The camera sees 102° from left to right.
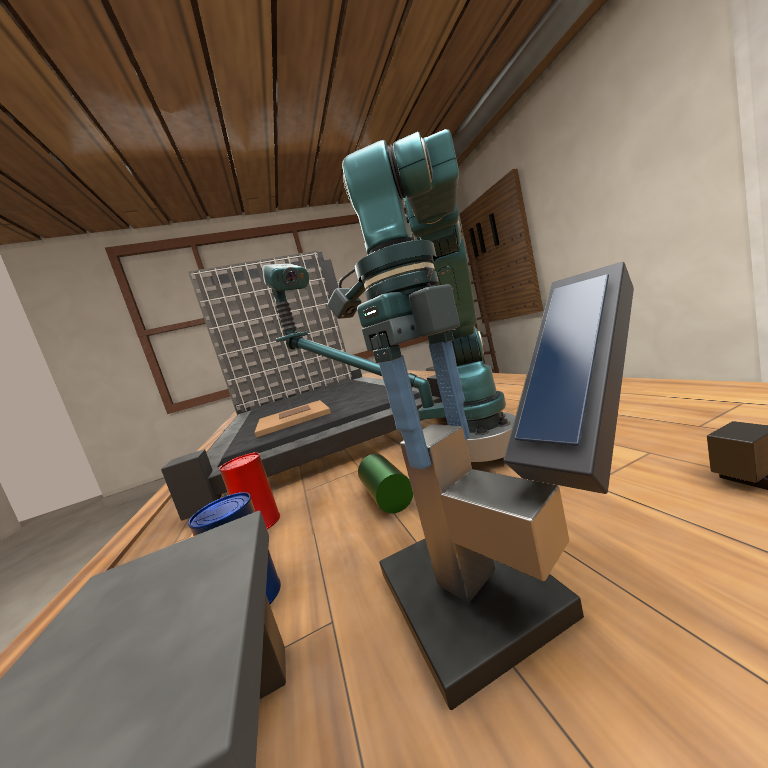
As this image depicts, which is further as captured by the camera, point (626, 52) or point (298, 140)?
point (298, 140)

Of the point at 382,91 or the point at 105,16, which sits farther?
the point at 382,91

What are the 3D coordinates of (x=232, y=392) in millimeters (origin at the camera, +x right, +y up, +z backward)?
(-820, -46, -1669)

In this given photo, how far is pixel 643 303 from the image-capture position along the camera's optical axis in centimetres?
253.7

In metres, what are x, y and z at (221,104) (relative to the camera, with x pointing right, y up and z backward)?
(-1.166, 2.006, -2.211)

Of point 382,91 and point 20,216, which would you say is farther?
point 20,216

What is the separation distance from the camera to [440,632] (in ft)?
0.89

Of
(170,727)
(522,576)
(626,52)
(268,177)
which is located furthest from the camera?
(268,177)

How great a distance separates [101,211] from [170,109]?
1.59 metres

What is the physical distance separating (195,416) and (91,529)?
1.39m

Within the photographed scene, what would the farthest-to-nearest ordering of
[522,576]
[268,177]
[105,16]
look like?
[268,177]
[105,16]
[522,576]

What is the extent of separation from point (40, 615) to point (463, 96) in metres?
3.96

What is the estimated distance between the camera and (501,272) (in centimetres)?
375.0

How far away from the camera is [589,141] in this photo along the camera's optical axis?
2.56 m

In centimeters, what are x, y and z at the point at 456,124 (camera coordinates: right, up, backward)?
(74.5, 266.7, -316.7)

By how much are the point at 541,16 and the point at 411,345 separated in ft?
10.59

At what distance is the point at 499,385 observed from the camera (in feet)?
3.79

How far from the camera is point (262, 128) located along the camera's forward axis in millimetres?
2530

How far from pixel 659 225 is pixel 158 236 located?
4855 millimetres

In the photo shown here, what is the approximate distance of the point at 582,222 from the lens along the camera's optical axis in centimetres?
279.6

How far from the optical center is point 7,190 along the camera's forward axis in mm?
2484

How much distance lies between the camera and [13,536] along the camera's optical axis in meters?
3.42

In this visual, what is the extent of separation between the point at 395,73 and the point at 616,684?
3.33 m
